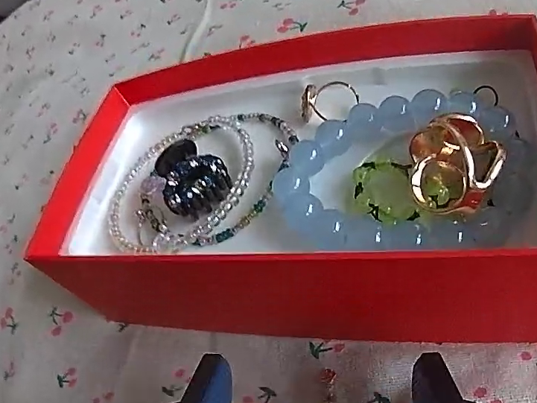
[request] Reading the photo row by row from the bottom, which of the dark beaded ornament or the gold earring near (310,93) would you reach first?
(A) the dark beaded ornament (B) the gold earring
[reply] (A)
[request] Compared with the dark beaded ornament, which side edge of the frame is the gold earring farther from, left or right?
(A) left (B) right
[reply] (A)
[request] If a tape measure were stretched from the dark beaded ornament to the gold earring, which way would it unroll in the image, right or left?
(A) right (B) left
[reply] (A)
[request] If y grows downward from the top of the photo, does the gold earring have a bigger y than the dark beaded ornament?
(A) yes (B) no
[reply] (B)
